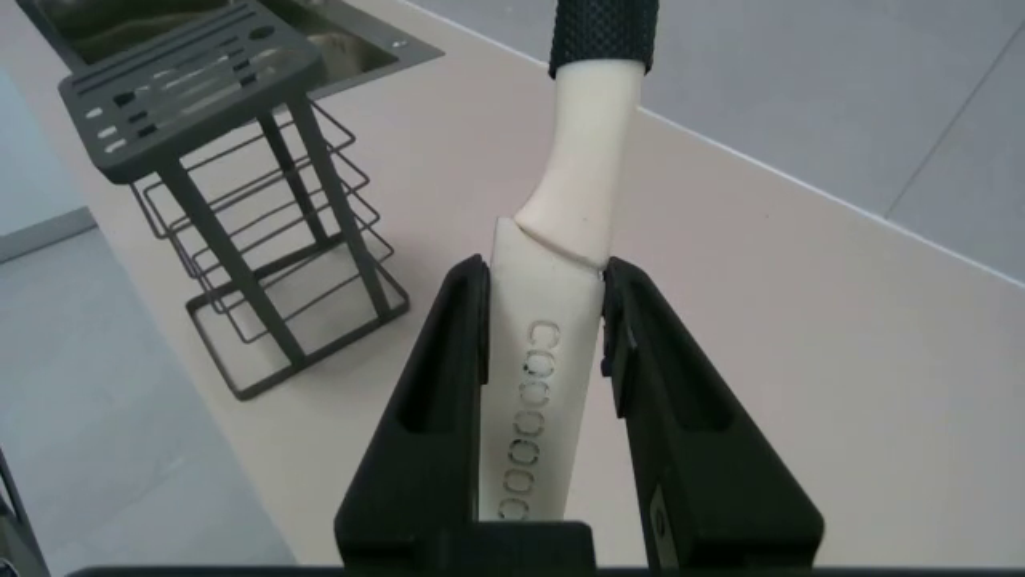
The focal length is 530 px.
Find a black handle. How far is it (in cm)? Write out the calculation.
Pixel: (602, 26)
Edge pixels: (553, 39), (654, 39)
Span in pixels = 654 − 553 = 101 px
Actual span ≈ 2.1 cm
Depth = focal length × actual span / span in pixels = 530 × 2.1 / 101 = 11.0 cm
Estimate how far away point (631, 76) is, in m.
0.106
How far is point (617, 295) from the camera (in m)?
0.108
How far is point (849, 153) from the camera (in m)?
0.504
